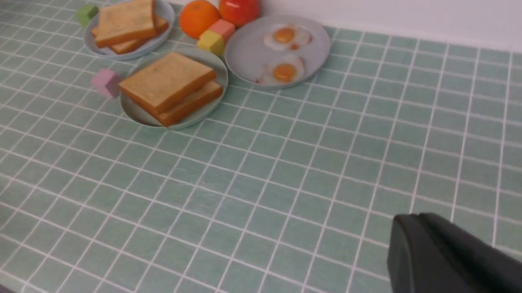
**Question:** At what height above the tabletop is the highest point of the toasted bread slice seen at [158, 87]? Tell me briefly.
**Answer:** It reaches 2.7 inches.

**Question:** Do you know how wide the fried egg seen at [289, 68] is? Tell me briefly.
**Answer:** The fried egg seen at [289, 68]: about 3.1 inches.

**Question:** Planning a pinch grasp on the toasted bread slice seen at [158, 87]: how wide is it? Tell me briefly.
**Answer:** My estimate is 4.8 inches.

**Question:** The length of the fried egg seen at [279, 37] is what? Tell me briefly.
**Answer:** It's about 3.5 inches long.

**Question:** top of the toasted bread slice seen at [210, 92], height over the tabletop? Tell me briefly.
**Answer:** It reaches 1.5 inches.

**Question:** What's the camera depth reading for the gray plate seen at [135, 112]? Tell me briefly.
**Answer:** I'd estimate 24.6 inches.

